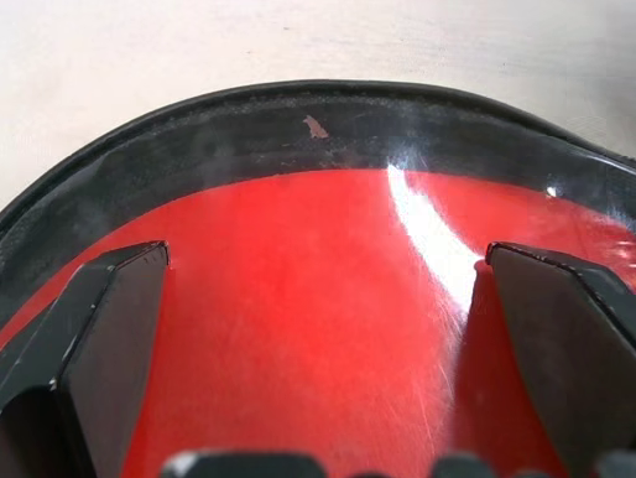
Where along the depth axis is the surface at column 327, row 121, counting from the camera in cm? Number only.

12.7

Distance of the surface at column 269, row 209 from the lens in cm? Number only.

11.5

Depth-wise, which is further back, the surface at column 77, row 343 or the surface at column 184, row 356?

surface at column 184, row 356

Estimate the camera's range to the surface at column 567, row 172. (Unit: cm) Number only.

12.4

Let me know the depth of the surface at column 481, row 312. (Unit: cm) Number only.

10.4

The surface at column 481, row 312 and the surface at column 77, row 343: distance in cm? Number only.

7.8

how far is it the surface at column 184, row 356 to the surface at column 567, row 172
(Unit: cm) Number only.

10.1

